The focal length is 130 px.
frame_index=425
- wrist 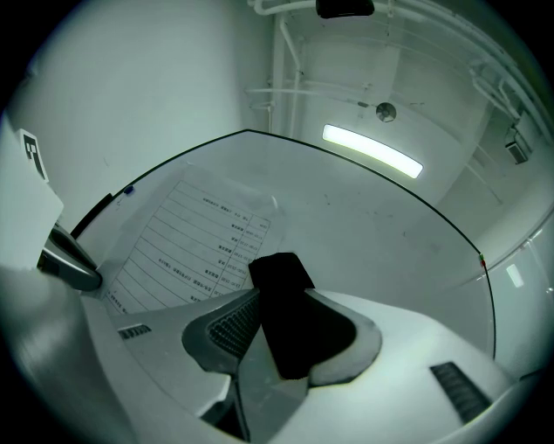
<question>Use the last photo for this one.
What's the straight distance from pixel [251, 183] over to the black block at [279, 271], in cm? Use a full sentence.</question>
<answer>As the crow flies, pixel [251, 183] to the black block at [279, 271] is 19.6 cm.</answer>
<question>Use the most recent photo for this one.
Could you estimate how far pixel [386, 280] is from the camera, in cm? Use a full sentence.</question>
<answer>The estimated depth of pixel [386, 280] from the camera is 14.9 cm.</answer>
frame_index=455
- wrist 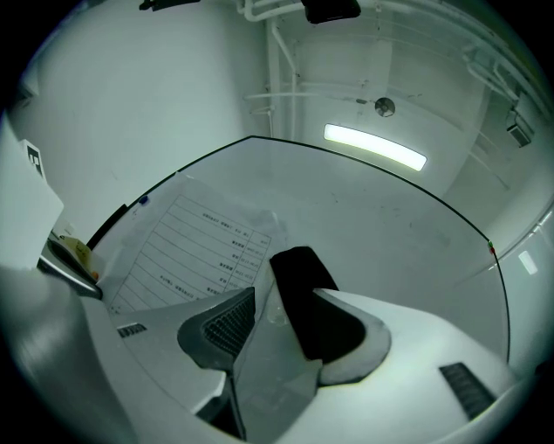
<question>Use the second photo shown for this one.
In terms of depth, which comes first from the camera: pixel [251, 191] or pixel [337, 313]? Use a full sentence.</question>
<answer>Between pixel [251, 191] and pixel [337, 313], the lens is nearest to pixel [337, 313].</answer>
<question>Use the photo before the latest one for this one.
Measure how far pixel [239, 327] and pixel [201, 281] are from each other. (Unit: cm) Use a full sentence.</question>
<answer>The 3D distance between pixel [239, 327] and pixel [201, 281] comes to 9.6 cm.</answer>
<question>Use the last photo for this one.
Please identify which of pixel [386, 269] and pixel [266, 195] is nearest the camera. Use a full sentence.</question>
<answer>The nearer to the camera, of pixel [386, 269] and pixel [266, 195], is pixel [386, 269].</answer>
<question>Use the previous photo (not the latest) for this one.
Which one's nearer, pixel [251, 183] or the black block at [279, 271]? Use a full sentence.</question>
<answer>The nearer to the camera, of pixel [251, 183] and the black block at [279, 271], is the black block at [279, 271].</answer>
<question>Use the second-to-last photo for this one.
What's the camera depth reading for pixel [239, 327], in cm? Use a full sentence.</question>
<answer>The picture puts pixel [239, 327] at a depth of 6.7 cm.</answer>
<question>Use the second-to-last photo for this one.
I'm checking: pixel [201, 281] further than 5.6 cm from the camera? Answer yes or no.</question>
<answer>yes</answer>
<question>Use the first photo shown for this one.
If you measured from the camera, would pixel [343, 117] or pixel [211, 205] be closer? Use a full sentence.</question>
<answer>In the depth comparison of pixel [343, 117] and pixel [211, 205], the closer one is pixel [211, 205].</answer>
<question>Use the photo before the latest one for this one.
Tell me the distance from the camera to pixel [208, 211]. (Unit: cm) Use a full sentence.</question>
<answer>From the look of it, pixel [208, 211] is 20.4 cm from the camera.</answer>
